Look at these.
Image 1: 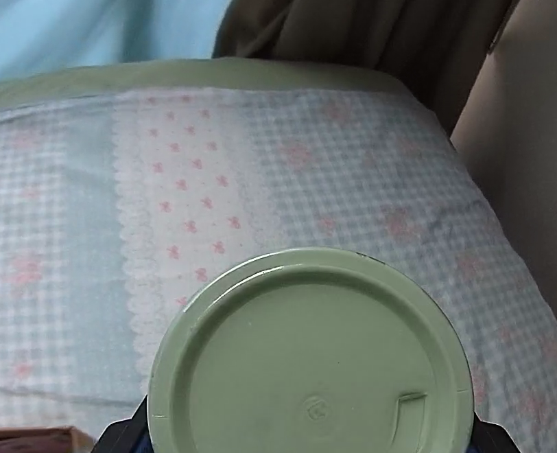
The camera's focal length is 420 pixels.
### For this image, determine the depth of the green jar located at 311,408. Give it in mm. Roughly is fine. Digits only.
85

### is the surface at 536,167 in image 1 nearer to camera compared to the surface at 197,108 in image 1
No.

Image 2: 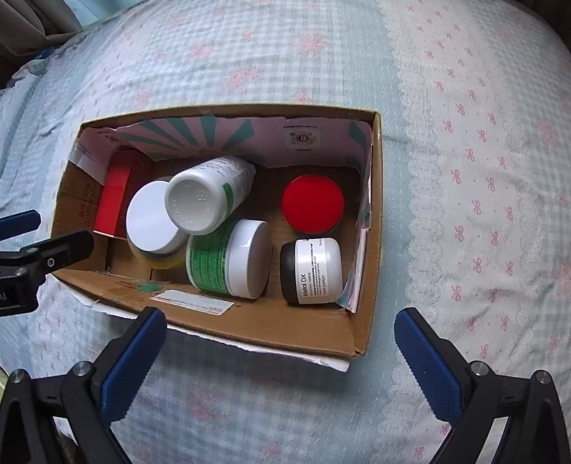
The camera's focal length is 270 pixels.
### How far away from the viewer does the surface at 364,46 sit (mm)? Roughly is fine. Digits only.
280

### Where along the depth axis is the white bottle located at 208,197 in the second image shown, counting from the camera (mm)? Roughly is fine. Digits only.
176

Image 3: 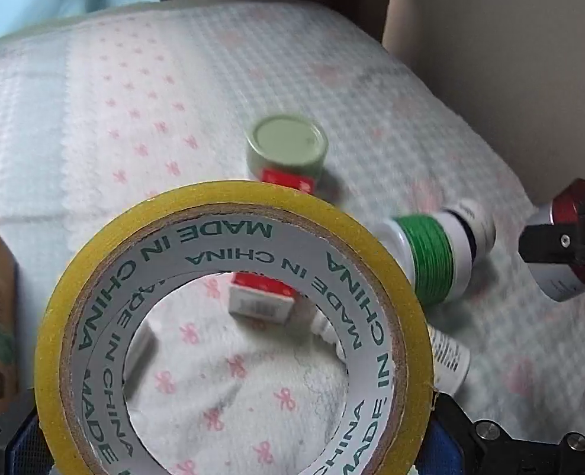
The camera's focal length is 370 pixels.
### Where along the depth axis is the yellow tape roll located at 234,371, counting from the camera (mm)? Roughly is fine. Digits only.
206

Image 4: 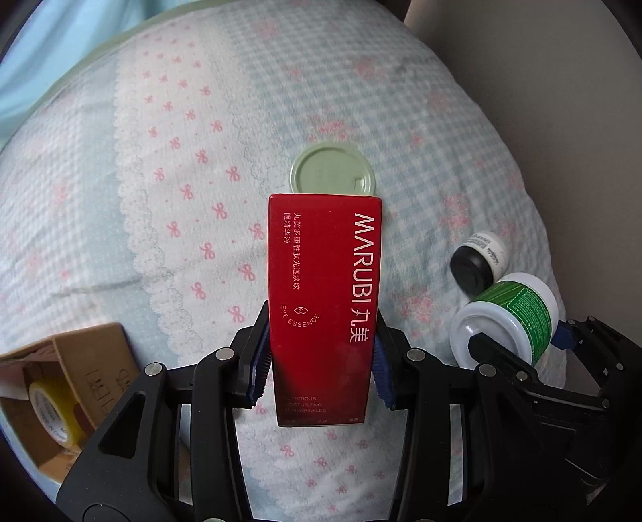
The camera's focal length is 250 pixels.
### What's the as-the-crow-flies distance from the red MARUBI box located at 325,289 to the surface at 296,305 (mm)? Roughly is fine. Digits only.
12

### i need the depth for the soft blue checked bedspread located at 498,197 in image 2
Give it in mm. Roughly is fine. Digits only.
225

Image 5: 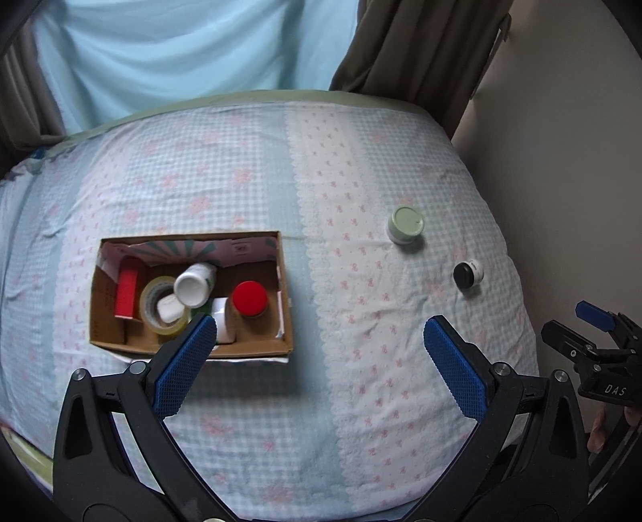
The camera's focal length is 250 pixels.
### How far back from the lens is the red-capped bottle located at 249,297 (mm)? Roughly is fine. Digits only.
340

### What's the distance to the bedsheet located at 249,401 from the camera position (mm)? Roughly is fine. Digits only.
308

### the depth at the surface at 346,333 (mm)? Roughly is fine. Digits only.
378

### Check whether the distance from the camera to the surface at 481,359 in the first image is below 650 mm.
Yes.

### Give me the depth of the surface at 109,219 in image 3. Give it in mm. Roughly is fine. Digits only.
248

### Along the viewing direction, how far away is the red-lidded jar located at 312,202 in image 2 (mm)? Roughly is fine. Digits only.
219

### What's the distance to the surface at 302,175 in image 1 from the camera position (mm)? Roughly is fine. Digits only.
517

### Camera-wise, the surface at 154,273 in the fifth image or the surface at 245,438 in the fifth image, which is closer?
surface at 245,438 in the fifth image

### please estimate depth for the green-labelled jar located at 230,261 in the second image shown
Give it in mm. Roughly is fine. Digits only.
197

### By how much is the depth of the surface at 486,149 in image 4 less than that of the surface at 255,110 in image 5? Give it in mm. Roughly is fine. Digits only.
282

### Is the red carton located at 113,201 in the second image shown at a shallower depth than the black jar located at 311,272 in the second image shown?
No.

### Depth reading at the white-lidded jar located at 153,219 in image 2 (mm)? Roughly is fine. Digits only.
223

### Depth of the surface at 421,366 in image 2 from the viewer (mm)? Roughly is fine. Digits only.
87

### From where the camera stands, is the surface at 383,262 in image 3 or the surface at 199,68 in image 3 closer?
surface at 383,262 in image 3

